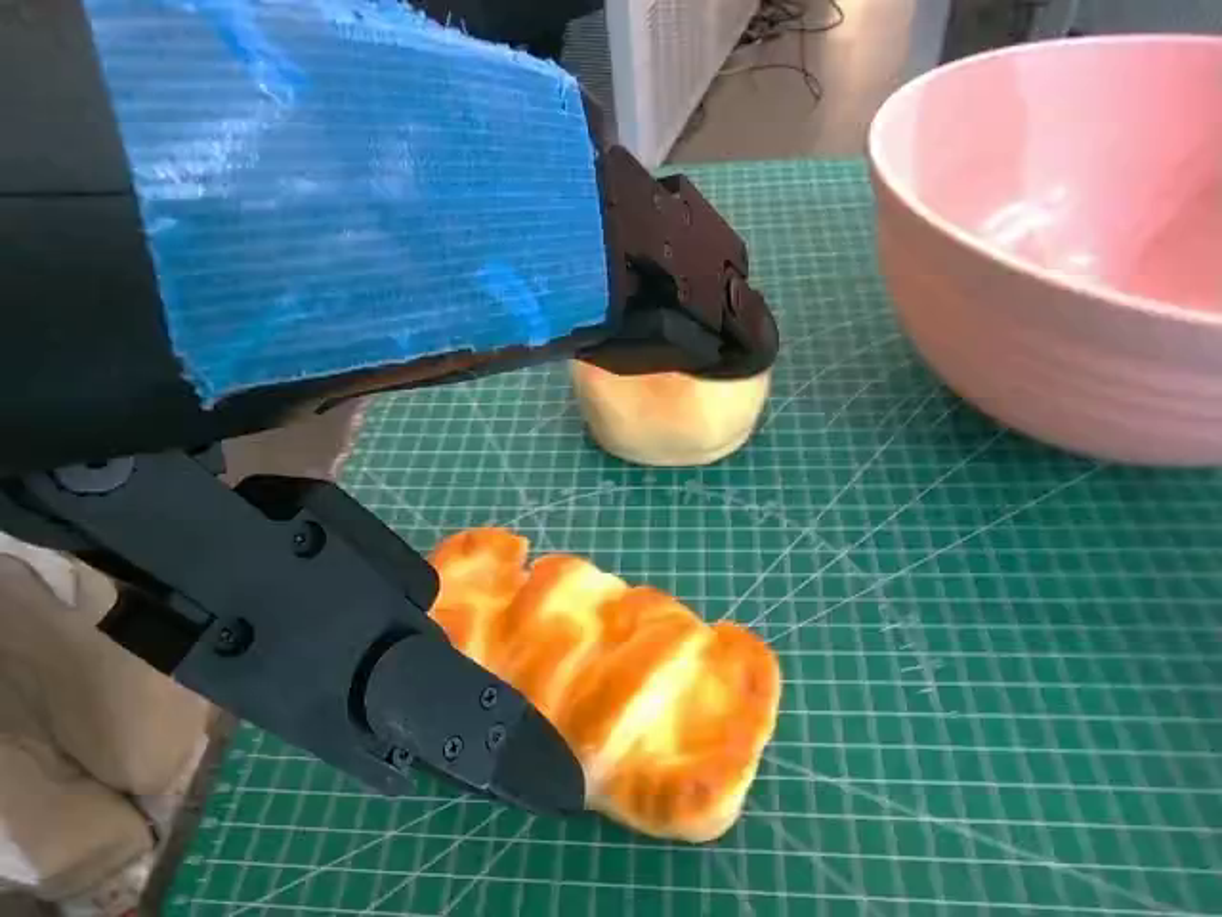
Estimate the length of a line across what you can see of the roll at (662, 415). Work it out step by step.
Physical span: about 6.7 cm
Endpoints: (581, 412), (758, 419)
Span in the image = sqrt((758 - 581)^2 + (419 - 412)^2) = 177 px
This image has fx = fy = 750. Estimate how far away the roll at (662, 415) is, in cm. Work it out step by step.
Depth = focal length * physical span / span in the image = 750 * 6.7 / 177 = 28.4 cm
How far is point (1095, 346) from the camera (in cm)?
20.1
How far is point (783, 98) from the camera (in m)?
2.066
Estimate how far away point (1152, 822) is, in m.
0.191
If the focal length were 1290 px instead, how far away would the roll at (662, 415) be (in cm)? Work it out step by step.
Depth = focal length * physical span / span in the image = 1290 * 6.7 / 177 = 48.8 cm
